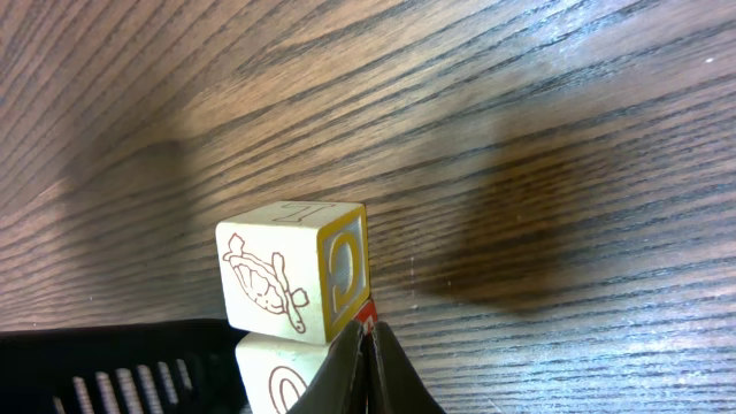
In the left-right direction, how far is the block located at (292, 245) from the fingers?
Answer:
0.7 inches left
